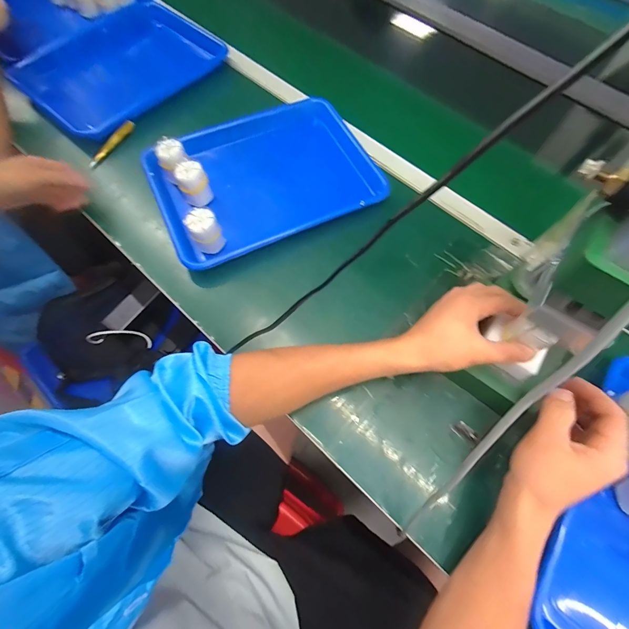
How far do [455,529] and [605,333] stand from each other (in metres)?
0.300

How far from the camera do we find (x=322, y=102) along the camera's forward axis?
0.548 meters

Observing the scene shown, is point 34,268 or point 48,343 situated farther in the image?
point 34,268

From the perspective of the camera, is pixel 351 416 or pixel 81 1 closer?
pixel 351 416

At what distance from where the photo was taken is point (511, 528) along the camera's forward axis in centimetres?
28.8

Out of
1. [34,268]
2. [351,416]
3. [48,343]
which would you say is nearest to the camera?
[351,416]

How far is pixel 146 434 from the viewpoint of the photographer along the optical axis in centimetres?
25.5

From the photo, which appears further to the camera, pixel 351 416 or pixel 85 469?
pixel 351 416

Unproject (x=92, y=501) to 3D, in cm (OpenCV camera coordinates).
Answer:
(-15.5, 13.1, 22.2)

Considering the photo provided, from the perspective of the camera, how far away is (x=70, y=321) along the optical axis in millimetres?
638

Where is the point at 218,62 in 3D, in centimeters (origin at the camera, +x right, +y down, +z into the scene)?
(-18.2, -47.9, 60.1)

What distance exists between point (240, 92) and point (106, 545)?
76.9cm

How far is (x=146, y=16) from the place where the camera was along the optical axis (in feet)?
2.158

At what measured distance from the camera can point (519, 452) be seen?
300mm

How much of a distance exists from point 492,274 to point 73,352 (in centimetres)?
77.1

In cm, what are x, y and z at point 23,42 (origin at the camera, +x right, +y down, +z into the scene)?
(-56.6, -52.8, 61.6)

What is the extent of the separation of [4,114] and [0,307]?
41.5 centimetres

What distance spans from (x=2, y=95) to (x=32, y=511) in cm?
74.9

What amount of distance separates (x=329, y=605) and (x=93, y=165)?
0.759m

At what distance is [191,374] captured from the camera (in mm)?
307

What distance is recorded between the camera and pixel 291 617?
1.320 ft

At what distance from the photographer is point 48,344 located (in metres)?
0.621

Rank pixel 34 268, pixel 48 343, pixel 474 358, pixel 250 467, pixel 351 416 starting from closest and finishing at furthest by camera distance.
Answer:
pixel 474 358, pixel 351 416, pixel 250 467, pixel 48 343, pixel 34 268
